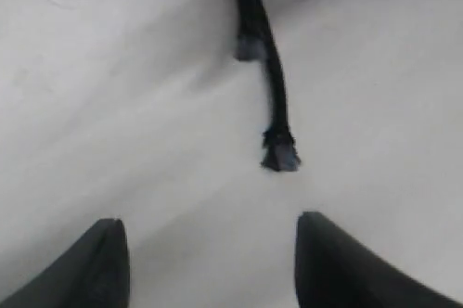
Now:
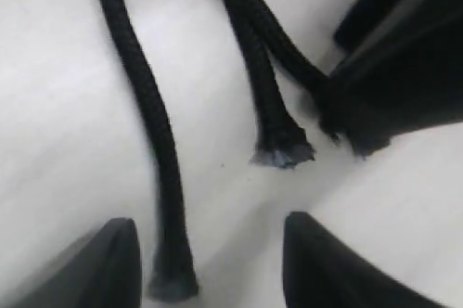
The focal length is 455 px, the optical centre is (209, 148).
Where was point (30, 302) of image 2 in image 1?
on the gripper
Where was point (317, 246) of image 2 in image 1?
on the gripper
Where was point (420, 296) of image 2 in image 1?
on the gripper
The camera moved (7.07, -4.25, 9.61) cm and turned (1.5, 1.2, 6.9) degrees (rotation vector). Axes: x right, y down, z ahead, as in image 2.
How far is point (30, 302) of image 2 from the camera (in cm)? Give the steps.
Match in image 1: it moves with the camera, so can't triangulate
Estimated depth ≈ 7.7 cm
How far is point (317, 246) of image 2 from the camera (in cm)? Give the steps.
Match in image 1: it moves with the camera, so can't triangulate
Estimated depth ≈ 9.6 cm
